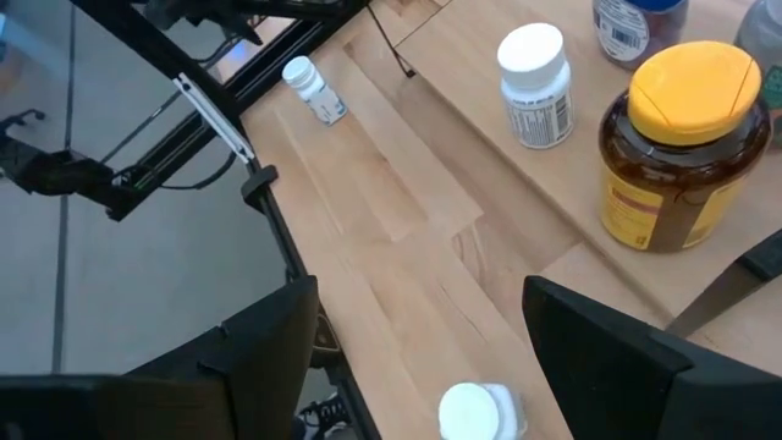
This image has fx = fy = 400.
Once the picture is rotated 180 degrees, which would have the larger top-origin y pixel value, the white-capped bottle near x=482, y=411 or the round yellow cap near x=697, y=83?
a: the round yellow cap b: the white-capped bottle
a: the round yellow cap
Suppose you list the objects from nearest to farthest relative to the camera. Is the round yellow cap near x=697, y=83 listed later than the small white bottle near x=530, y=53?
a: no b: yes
a: no
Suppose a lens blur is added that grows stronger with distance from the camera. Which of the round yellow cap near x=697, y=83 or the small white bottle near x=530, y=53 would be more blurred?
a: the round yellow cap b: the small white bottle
b: the small white bottle
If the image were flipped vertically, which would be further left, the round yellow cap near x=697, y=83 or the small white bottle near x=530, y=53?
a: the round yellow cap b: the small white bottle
b: the small white bottle
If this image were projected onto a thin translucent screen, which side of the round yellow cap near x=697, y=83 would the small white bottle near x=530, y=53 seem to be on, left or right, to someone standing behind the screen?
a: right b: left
a: right
